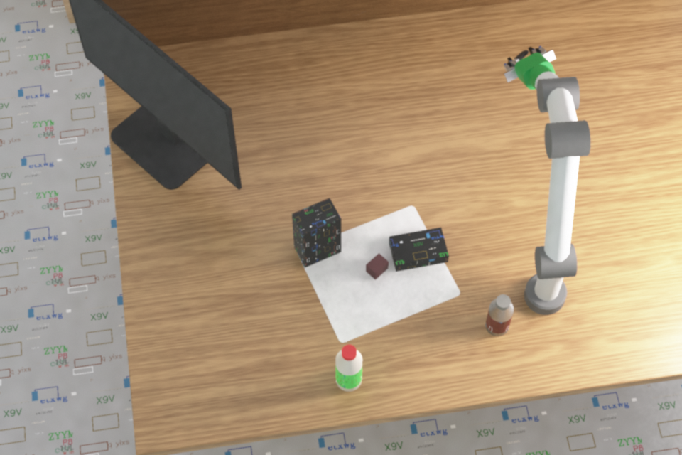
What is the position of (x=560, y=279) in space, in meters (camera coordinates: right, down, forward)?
(0.452, 0.107, 2.694)

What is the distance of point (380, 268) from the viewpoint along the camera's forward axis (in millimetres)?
2811

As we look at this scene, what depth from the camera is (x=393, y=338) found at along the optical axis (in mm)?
2769

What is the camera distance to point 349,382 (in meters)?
2.667

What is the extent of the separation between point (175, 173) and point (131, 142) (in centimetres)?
13.4

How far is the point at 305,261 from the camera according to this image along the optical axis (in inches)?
111.14

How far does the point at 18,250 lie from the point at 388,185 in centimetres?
128.0

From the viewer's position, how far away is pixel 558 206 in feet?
8.344

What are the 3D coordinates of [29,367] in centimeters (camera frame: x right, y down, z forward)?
(-84.1, 37.9, 353.6)

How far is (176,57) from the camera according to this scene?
311.4 cm

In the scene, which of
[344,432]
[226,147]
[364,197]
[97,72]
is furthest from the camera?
[97,72]

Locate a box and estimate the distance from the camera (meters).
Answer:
(418,249), 2.833 meters

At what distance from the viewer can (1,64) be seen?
400.9 centimetres

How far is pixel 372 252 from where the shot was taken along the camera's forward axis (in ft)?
9.401

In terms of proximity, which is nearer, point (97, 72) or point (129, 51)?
point (129, 51)

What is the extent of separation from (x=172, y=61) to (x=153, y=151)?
0.403m

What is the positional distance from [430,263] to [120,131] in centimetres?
77.7

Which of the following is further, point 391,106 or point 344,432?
point 344,432
